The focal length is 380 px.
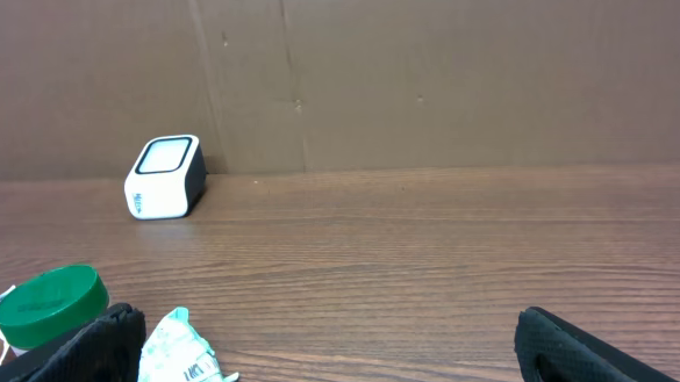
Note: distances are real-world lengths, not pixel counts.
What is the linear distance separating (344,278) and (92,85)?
0.582m

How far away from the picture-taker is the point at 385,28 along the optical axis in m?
0.542

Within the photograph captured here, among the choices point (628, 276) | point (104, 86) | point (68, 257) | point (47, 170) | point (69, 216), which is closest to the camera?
point (628, 276)

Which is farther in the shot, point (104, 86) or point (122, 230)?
point (104, 86)

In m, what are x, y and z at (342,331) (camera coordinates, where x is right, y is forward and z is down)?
(0.002, 0.331, 0.123)

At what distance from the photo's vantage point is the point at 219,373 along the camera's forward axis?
0.282 m

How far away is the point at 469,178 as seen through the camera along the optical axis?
57.9 cm

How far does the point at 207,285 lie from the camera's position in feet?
1.327

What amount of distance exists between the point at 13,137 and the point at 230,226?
56.7cm

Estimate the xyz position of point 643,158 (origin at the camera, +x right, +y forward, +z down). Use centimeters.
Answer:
(45.8, 56.6, -4.9)

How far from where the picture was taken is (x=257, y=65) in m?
0.593

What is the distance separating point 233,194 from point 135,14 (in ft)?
1.061

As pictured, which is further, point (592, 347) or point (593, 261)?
point (593, 261)

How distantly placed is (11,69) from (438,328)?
832mm

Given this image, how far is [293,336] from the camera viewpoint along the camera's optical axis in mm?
331

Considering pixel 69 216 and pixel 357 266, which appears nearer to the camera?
pixel 357 266

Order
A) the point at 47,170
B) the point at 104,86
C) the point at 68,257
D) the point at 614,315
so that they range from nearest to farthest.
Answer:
the point at 614,315
the point at 68,257
the point at 104,86
the point at 47,170

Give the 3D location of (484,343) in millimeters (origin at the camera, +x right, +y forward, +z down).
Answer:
(117, 306, 123)

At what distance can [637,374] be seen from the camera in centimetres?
6.3

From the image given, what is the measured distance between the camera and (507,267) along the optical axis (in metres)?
0.385

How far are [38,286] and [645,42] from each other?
0.730 m

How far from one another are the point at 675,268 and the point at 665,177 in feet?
0.744

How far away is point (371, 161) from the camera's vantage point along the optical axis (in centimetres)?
63.6
